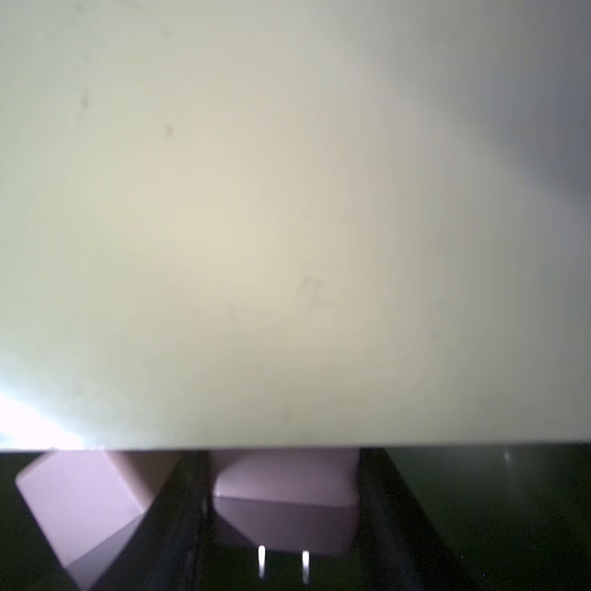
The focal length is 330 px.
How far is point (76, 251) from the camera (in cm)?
6.2
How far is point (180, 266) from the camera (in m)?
0.061
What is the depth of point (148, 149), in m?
0.061
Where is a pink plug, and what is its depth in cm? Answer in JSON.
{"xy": [284, 506], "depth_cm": 8.6}
